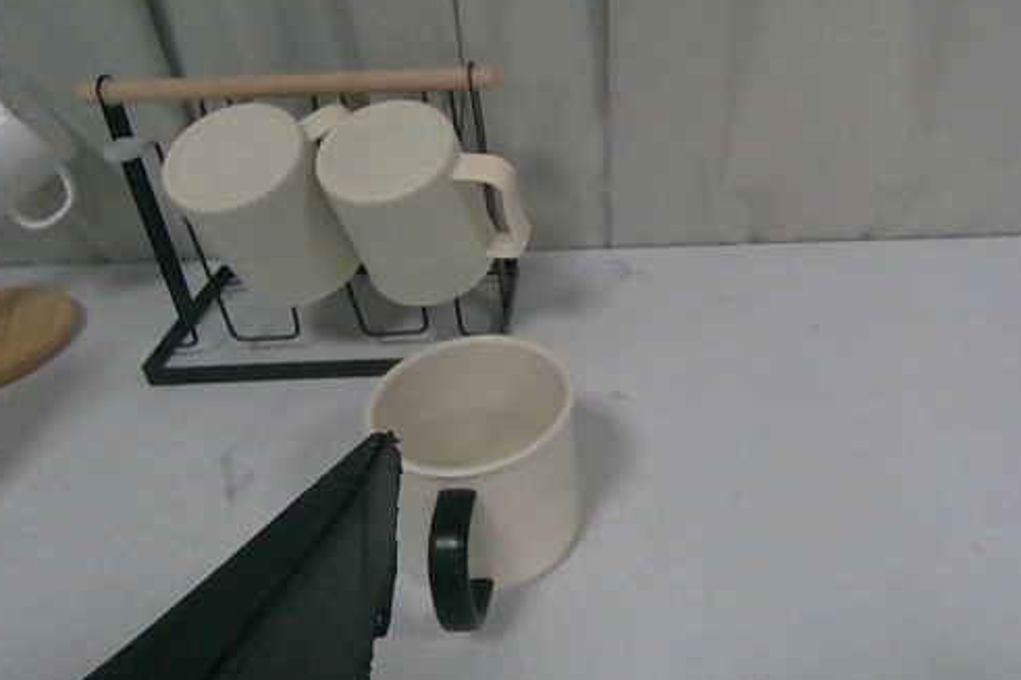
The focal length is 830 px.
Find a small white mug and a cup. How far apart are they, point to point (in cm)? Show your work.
Small white mug: pixel (402, 188), depth ≈ 42.5 cm
Cup: pixel (477, 408), depth ≈ 43.5 cm
Offset across the image ≈ 12.1 cm
Depth offset = 43.5 − 42.5 = 1.0 cm
Distance = √(offset across the image² + depth offset²) = √(12.1² + 1.0²) = 12.1 cm
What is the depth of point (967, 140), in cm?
59.5
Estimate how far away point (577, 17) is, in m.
0.54
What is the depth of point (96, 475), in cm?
45.9
